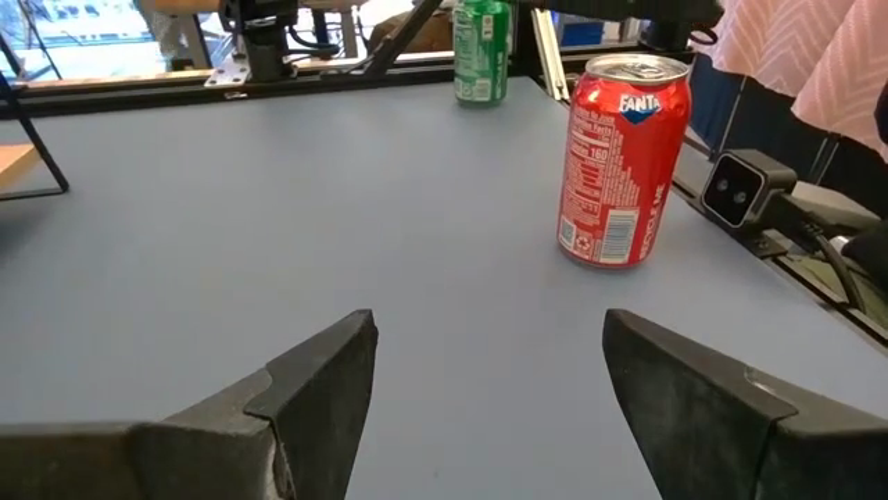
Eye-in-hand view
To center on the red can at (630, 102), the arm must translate right.
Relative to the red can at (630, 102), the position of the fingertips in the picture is lower.
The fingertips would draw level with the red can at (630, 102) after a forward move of 15.5 centimeters.
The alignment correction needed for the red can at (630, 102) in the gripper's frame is 8.6 centimeters to the right and 5.1 centimeters up.
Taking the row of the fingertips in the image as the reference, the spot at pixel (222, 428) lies below it.
